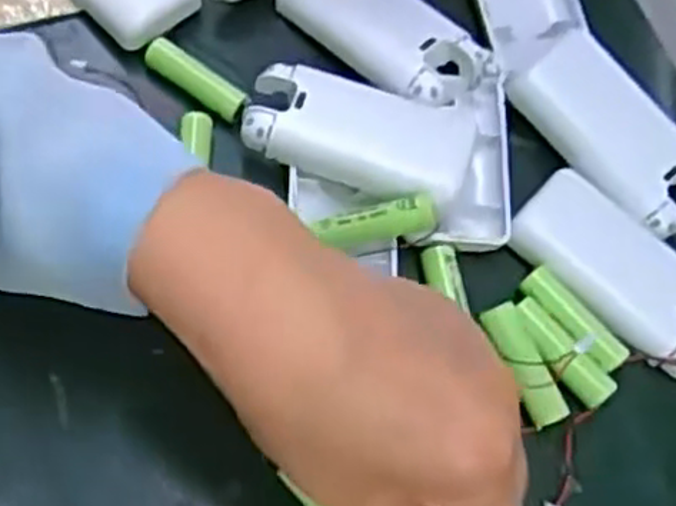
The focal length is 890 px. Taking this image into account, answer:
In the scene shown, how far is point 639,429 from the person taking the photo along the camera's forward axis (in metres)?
0.37

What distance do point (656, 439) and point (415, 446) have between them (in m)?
0.17

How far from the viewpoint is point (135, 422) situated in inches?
13.55

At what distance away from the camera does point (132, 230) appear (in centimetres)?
25.1

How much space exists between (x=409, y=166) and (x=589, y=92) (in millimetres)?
88

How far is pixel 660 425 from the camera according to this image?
1.230 feet

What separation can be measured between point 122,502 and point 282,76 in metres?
0.19

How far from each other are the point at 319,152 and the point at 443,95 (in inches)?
2.60

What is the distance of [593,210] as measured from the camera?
397mm

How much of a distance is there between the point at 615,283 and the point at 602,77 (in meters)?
0.09

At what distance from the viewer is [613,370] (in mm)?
372

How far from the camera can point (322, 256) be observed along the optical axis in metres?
0.26

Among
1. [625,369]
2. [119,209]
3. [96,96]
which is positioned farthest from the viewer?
[625,369]

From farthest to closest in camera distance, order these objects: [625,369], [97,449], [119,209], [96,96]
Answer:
[625,369]
[97,449]
[96,96]
[119,209]

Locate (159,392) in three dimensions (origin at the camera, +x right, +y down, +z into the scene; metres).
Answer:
(-0.071, 0.056, 0.349)

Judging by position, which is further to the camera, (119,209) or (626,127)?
(626,127)

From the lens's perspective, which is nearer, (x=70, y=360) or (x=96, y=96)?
(x=96, y=96)

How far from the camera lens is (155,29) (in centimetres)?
39.2

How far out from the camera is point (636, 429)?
0.37 meters

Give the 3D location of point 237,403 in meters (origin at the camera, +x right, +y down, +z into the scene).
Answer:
(-0.029, 0.043, 0.254)

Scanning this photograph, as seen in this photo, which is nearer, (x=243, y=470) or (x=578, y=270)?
(x=243, y=470)

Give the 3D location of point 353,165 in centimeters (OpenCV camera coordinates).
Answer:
(0.5, -3.6, 37.3)
